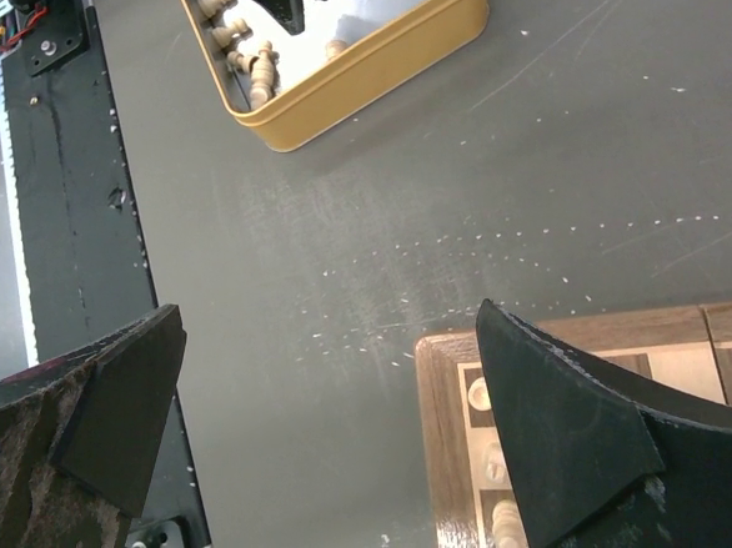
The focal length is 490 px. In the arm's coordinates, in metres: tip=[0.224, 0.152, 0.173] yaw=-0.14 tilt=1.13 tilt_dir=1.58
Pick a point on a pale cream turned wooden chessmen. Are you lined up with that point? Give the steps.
Pale cream turned wooden chessmen: at (211, 4)
Where the gripper would land, going straight down: (415, 345)
Gap right in the image ≈ -0.154 m
Gap up in the image ≈ 0.274 m
Image right, in the arm's axes = (cos(yaw), sin(yaw)) = (cos(-0.14), sin(-0.14)) = (0.990, -0.140)
Image up, in the arm's axes = (-sin(yaw), cos(yaw)) = (0.140, 0.990)
Move = gap right · image right + gap up · image up = -0.154 · (0.990, -0.140) + 0.274 · (0.140, 0.990) = (-0.114, 0.293) m
New position = tip + move = (0.224, 0.152) + (-0.114, 0.293) = (0.110, 0.445) m
Length of the move = √((-0.114)² + 0.293²) = 0.314 m
Lined up (within 0.02 m)? 0.314 ≥ 0.02, so no
